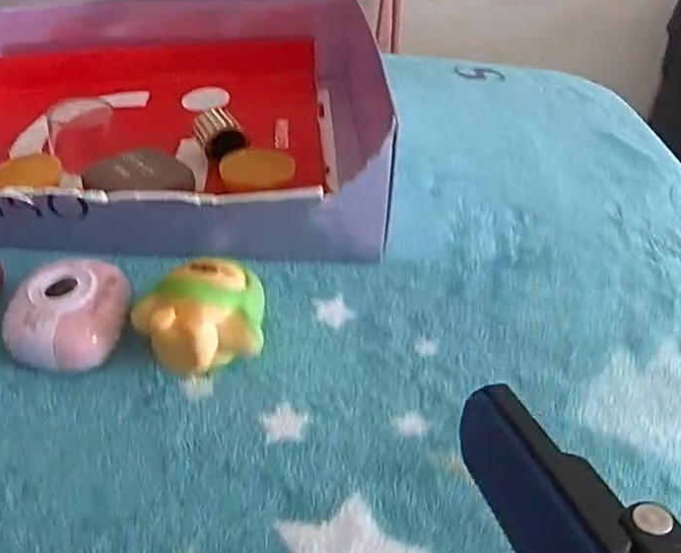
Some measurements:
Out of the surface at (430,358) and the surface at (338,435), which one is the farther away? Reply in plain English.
Measured from the camera, the farther of the surface at (430,358) and the surface at (338,435) is the surface at (430,358).

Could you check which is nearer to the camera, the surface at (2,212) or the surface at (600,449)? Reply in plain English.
Of the surface at (2,212) and the surface at (600,449), the shallower in depth is the surface at (600,449).

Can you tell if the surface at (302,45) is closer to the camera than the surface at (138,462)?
No.

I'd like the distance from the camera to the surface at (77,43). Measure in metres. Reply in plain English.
The depth at the surface at (77,43) is 0.391m.

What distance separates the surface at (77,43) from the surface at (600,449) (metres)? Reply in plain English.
The surface at (77,43) and the surface at (600,449) sit about 0.417m from each other.

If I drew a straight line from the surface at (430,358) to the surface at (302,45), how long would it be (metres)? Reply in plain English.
The direct distance between the surface at (430,358) and the surface at (302,45) works out to 0.271m.

